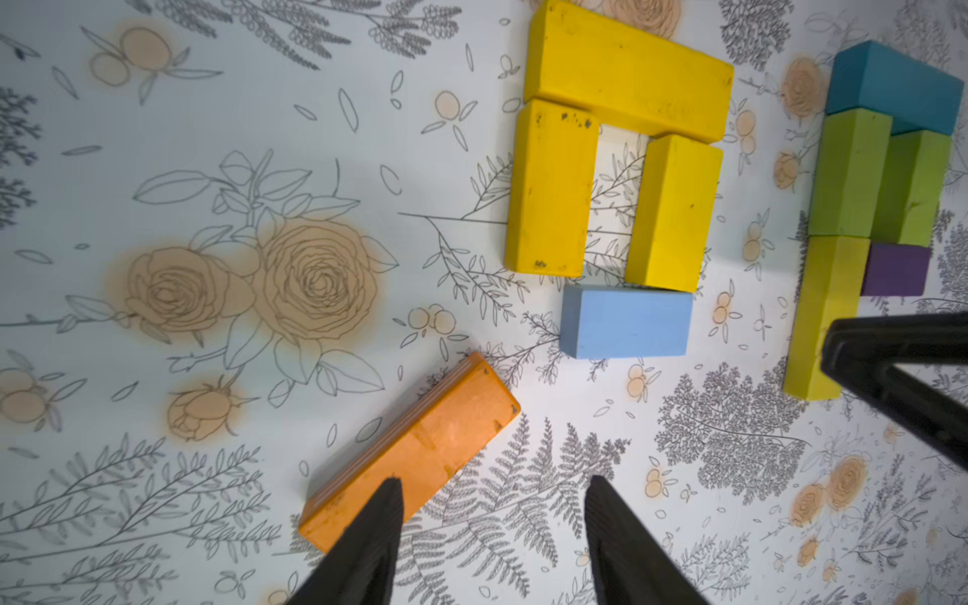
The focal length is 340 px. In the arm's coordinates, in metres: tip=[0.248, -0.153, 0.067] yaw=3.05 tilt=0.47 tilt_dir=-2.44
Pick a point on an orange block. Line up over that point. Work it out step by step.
Orange block: at (419, 444)
Where the gripper would land: (454, 425)
Error right in the picture ~ -0.015 m
Error up in the picture ~ -0.005 m
Picture right, in the arm's axes = (cos(yaw), sin(yaw)) = (cos(3.05), sin(3.05)) = (-0.996, 0.091)
Picture up, in the arm's axes = (-sin(yaw), cos(yaw)) = (-0.091, -0.996)
Move = error right * picture right + error up * picture up = -0.015 * (-0.996, 0.091) + (-0.005) * (-0.091, -0.996) = (0.015, 0.004) m
Target = tip + move = (0.248, -0.153) + (0.015, 0.004) = (0.263, -0.149) m
Length of the move = sqrt(0.015**2 + 0.004**2) = 0.016 m
Already lined up (within 0.02 m)? 0.016 < 0.02, so yes
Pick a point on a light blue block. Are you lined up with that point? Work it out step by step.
Light blue block: at (626, 323)
Where the gripper would land: (454, 425)
Error right in the picture ~ 0.076 m
Error up in the picture ~ 0.033 m
Picture right, in the arm's axes = (cos(yaw), sin(yaw)) = (cos(3.05), sin(3.05)) = (-0.996, 0.091)
Picture up, in the arm's axes = (-sin(yaw), cos(yaw)) = (-0.091, -0.996)
Move = error right * picture right + error up * picture up = 0.076 * (-0.996, 0.091) + 0.033 * (-0.091, -0.996) = (-0.079, -0.026) m
Target = tip + move = (0.248, -0.153) + (-0.079, -0.026) = (0.169, -0.179) m
Length of the move = sqrt((-0.079)**2 + (-0.026)**2) = 0.083 m
Lined up (within 0.02 m)? 0.083 >= 0.02, so no
